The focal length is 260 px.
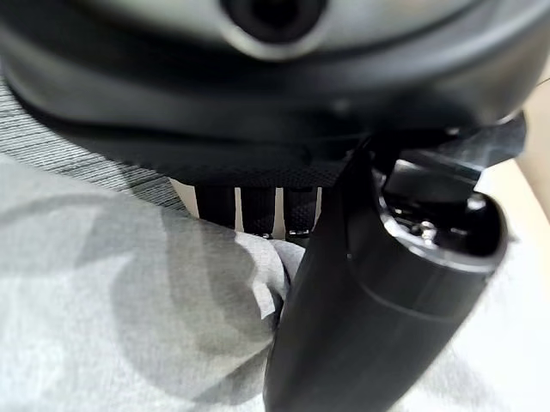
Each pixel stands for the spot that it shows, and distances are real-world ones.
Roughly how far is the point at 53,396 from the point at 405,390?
9.6 centimetres

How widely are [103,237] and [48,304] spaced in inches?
1.02

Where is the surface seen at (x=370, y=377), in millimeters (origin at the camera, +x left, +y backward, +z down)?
(-21, -66, 41)

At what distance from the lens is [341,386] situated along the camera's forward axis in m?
0.07

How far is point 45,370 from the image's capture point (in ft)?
0.24

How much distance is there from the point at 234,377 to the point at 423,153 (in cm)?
8.3

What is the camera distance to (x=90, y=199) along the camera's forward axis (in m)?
0.10

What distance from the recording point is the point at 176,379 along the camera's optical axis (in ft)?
0.27

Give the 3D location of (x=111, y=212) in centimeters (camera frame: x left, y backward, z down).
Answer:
(6.8, -10.0, -0.1)

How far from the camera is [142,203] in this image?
10.4 cm

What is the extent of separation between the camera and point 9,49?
0.04m

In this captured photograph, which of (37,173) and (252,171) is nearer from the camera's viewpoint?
(252,171)

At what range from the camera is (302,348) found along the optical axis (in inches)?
2.91

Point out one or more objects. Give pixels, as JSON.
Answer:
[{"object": "grey cloth", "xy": [130, 293]}]

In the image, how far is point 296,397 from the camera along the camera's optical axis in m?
0.08

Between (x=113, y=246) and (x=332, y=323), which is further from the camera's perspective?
(x=113, y=246)

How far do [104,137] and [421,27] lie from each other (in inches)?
2.67

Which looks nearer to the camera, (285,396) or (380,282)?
(380,282)
